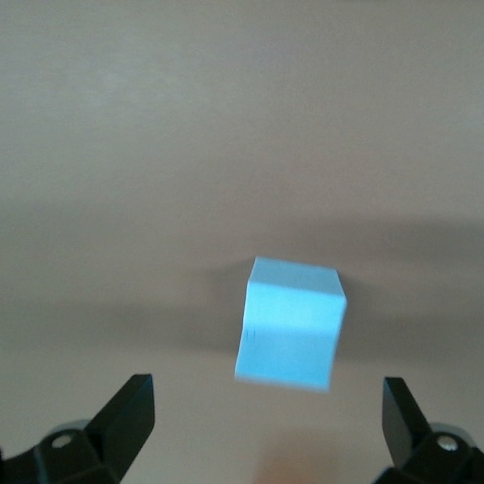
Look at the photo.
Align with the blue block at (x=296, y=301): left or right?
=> right
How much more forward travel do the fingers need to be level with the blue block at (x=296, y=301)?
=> 0.074m
